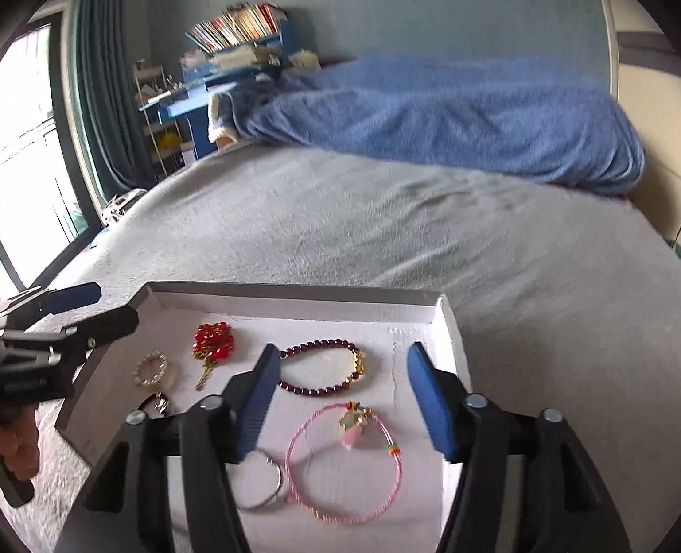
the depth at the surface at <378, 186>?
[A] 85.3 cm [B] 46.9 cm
[B]
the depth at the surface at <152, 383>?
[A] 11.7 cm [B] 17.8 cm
[B]
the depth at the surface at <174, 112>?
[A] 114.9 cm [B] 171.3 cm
[A]
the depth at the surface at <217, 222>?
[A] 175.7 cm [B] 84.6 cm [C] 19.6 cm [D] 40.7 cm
[D]
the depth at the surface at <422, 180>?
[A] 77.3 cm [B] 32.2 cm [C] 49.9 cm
[C]
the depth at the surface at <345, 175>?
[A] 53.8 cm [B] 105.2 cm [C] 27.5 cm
[A]
